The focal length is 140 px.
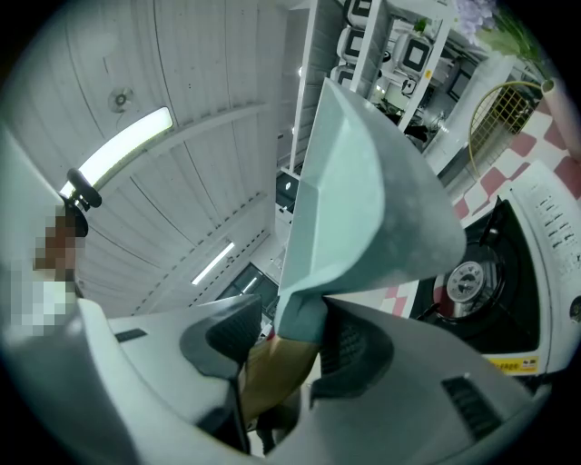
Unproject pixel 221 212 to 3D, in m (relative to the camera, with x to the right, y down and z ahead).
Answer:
(-1.284, -0.363, 2.456)

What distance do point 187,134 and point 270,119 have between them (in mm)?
1354

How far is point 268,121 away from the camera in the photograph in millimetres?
1895

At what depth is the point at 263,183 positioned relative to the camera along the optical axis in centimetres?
287.9

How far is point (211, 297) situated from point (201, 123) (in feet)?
14.287

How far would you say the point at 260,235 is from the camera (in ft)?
13.807

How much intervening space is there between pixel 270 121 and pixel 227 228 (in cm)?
207.8

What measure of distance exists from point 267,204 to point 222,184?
1.456 meters

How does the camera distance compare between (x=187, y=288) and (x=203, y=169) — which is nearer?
(x=203, y=169)

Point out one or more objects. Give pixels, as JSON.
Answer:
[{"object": "burner", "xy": [468, 282]}, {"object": "pan", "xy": [363, 200]}]

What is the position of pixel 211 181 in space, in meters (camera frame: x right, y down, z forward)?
(-1.182, -0.761, 1.879)

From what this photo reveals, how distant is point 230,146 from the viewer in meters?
1.761

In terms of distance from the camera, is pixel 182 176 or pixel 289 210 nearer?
pixel 182 176

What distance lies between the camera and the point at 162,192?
1.317 m

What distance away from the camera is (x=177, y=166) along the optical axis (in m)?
1.307

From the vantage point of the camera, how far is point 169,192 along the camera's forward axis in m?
1.401

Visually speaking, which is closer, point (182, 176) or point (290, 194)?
point (182, 176)

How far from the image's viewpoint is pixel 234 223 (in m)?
2.656
